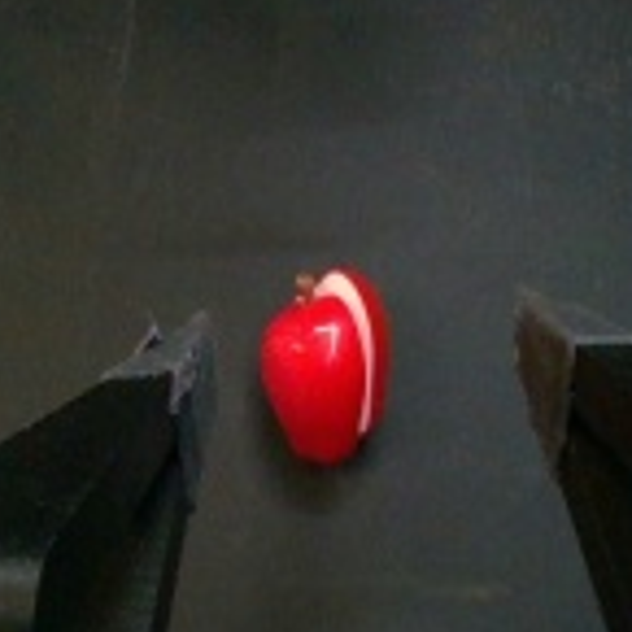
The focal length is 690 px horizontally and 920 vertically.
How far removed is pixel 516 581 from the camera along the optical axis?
28.8 centimetres

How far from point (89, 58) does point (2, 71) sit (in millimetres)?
50

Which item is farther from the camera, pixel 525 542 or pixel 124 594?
pixel 525 542

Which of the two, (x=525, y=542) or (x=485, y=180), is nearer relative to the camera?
(x=525, y=542)

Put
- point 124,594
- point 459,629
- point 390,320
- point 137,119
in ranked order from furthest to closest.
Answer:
point 137,119 → point 390,320 → point 459,629 → point 124,594

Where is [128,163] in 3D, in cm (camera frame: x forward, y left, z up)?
(35.8, 9.8, 6.0)

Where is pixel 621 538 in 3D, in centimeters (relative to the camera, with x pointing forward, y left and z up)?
(11.4, -5.1, -2.8)

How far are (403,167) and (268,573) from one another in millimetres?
160

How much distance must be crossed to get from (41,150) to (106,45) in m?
0.058

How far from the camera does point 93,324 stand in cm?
33.4

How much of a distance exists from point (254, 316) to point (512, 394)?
0.401 ft

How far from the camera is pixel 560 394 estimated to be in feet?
0.413

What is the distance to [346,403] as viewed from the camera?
0.910 feet

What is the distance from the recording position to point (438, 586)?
0.953 ft

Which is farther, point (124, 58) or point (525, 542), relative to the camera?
point (124, 58)

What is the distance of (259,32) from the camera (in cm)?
37.5

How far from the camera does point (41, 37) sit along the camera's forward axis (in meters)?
0.385

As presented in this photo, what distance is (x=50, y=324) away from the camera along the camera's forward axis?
33.6 cm

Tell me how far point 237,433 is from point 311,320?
2.43 inches

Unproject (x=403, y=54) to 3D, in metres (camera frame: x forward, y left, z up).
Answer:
(0.364, -0.047, 0.106)

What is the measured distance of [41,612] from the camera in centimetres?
7.4

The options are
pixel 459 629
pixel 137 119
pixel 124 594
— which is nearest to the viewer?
pixel 124 594

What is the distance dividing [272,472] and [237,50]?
17.6 cm
